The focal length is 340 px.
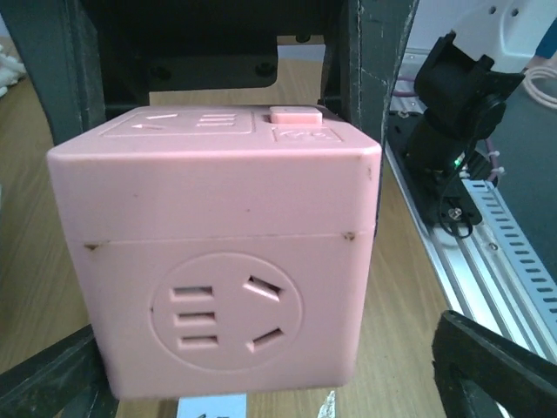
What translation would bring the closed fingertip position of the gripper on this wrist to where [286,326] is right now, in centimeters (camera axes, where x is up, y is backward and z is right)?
(1.0, 2.3, 0.1)

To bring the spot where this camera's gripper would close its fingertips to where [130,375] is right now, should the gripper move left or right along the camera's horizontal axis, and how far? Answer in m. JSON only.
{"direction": "left", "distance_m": 0.033}

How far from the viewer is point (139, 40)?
4.46 inches

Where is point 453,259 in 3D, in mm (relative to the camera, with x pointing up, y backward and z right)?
(-48, -354, 184)

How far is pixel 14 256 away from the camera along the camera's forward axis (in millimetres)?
291

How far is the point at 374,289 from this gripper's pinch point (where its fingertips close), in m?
0.24

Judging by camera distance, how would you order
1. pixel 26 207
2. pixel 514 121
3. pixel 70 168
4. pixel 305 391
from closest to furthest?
pixel 70 168 < pixel 305 391 < pixel 26 207 < pixel 514 121

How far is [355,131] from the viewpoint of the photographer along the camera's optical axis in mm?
71

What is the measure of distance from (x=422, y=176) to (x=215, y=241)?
0.40 meters

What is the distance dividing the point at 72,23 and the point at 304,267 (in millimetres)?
77

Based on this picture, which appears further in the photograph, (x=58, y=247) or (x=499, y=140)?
(x=499, y=140)

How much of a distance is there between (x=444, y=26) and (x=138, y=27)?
0.66m

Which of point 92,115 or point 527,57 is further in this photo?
point 527,57

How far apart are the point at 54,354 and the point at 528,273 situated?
42.3 centimetres

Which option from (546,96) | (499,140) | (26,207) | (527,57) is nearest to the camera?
(527,57)

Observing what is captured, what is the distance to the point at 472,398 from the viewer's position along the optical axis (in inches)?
3.14

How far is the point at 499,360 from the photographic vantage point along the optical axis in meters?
0.07

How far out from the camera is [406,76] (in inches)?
22.73

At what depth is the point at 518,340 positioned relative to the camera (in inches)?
12.09

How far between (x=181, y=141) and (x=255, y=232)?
0.072 feet

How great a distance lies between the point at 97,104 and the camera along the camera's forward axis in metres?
0.09

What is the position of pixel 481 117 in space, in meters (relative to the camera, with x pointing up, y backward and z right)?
(0.091, -0.324, 0.196)

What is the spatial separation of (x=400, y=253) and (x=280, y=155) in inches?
12.68

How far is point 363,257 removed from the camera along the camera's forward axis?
2.64 inches

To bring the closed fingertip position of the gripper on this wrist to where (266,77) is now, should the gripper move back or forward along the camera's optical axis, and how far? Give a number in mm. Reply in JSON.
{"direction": "forward", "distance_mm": 41}

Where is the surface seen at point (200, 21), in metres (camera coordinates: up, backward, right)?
(0.061, -0.108, -0.024)

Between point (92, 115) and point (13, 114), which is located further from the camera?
point (13, 114)
